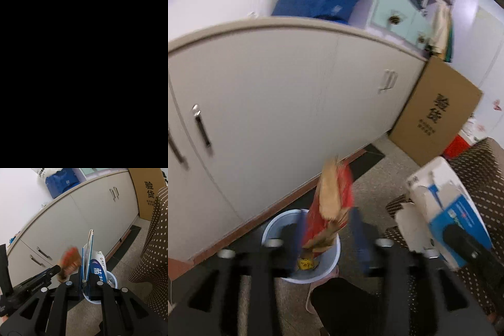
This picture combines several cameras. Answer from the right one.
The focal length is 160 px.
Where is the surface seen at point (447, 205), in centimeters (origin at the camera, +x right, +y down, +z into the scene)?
(10.4, 3.4, 11.8)

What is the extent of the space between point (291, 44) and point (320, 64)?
109mm

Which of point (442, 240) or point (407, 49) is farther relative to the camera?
point (407, 49)

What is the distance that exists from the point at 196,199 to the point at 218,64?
1.147 feet

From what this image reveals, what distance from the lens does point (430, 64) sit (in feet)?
2.53

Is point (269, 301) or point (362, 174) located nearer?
point (269, 301)

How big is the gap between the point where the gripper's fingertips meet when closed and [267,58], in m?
0.30

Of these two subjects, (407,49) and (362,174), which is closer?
(407,49)

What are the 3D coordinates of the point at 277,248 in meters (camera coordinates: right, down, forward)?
(-0.030, 0.042, 0.071)

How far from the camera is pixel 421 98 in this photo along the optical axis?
3.139 ft

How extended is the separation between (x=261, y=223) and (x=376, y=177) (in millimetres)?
747

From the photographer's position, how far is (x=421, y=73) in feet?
2.92

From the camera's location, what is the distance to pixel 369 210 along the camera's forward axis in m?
0.86

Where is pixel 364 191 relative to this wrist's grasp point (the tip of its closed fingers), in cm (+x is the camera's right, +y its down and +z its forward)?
(18.0, 10.4, 79.9)

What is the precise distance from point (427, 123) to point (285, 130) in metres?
1.04

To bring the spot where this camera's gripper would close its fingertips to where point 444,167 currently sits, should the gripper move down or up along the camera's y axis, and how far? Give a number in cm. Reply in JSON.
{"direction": "up", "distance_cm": 3.9}

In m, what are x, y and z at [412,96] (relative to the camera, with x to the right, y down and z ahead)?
(0.574, -0.533, 0.998)

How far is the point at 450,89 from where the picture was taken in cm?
76.8

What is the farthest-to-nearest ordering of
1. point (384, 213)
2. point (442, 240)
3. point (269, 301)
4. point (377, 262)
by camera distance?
point (384, 213) > point (442, 240) > point (377, 262) > point (269, 301)

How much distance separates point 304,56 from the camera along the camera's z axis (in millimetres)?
291

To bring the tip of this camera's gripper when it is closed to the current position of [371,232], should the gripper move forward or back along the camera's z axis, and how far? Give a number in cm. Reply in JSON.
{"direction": "back", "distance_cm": 4.1}

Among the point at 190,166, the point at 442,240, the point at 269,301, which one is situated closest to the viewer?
the point at 269,301

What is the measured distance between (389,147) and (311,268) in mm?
1055

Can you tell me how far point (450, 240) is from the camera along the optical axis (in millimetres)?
98

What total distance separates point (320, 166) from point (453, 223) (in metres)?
0.71

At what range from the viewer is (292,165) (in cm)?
58.4

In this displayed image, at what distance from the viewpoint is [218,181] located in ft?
1.12
